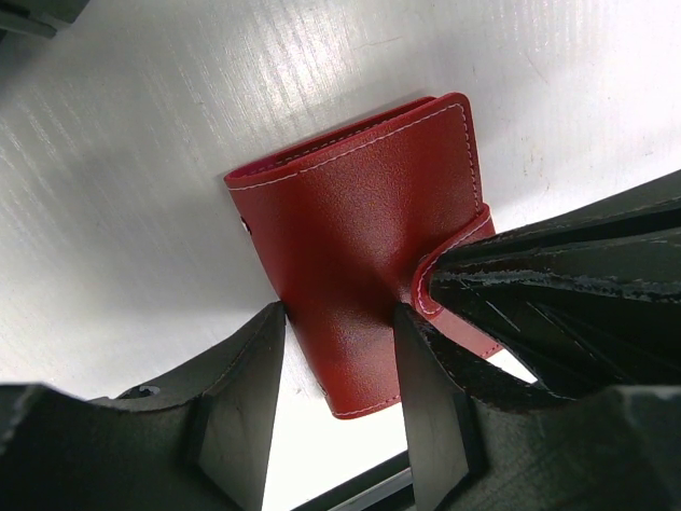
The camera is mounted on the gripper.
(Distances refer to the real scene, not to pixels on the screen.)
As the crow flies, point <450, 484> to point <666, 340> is 5.2 centimetres.
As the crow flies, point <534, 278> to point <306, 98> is 8.6 centimetres.
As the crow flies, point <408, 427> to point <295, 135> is 9.5 centimetres.
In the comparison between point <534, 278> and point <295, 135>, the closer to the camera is point <534, 278>.
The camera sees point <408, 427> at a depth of 11.2 centimetres.
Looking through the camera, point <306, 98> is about 13.0 centimetres away.
